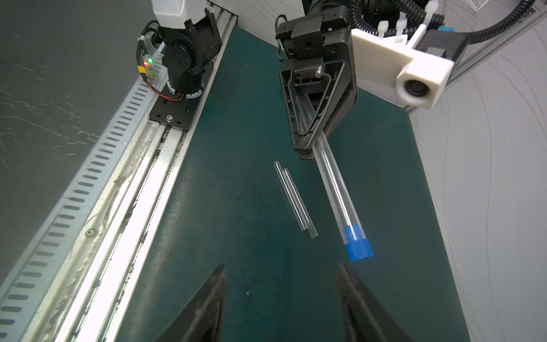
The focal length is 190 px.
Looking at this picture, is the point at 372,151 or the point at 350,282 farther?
the point at 372,151

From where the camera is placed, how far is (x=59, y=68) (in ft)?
1.117

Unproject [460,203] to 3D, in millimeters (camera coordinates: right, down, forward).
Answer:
(517, 98, 551)

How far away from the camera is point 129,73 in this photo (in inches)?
15.33

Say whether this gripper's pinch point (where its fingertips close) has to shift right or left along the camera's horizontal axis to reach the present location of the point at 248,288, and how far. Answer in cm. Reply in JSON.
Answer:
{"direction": "left", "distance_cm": 5.4}

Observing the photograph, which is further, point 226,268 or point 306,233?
point 306,233

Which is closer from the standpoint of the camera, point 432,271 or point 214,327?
point 214,327

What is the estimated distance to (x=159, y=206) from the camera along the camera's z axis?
318mm

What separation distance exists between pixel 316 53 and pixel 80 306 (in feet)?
1.283

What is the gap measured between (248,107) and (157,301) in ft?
1.281

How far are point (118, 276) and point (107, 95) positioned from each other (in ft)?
0.970

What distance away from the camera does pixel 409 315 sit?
42.6 cm

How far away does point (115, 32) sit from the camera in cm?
41.5

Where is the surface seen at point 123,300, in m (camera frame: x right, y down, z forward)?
(-0.210, 0.167, 0.257)

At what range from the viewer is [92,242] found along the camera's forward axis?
0.267m

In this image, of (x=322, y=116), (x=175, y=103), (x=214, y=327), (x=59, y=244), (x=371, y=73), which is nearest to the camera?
(x=214, y=327)

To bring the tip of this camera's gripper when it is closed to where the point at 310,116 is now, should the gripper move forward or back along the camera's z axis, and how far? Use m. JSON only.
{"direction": "forward", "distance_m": 0.083}

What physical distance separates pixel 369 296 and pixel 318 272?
0.346m

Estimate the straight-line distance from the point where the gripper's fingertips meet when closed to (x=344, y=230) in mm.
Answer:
71

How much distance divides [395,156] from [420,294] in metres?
0.376

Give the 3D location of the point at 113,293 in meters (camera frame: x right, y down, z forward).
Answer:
(-0.223, 0.158, 0.256)

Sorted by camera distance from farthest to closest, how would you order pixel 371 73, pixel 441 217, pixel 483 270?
pixel 441 217 → pixel 483 270 → pixel 371 73

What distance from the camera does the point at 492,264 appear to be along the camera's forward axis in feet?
1.512

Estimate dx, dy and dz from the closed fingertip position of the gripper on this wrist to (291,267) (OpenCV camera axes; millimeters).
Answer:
(21, 128, 270)

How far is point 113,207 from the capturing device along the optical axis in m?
0.291

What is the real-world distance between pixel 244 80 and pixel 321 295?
499mm

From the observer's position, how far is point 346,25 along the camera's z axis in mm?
168
